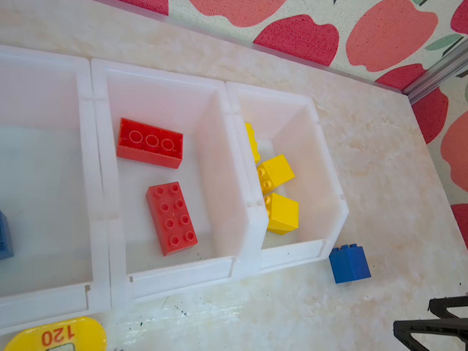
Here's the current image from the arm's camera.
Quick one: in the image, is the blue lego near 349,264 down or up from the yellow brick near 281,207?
down
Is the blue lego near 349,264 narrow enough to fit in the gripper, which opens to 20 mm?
Nope.
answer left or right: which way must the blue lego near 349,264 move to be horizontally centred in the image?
left
